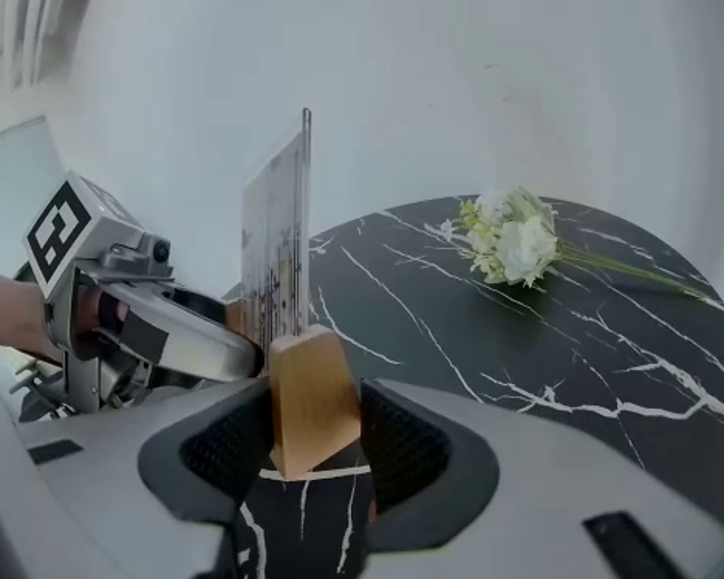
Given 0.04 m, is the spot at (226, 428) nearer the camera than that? No
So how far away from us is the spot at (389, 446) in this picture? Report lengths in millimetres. Depth: 91 mm.
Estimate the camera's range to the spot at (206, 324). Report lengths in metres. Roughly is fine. Looks like 0.10 m.
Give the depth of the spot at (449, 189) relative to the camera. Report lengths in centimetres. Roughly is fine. Depth: 56 cm.
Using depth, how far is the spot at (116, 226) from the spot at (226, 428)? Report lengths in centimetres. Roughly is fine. My estimate is 15 cm.
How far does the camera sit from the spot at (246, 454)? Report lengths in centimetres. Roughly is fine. Its depth is about 8 cm.
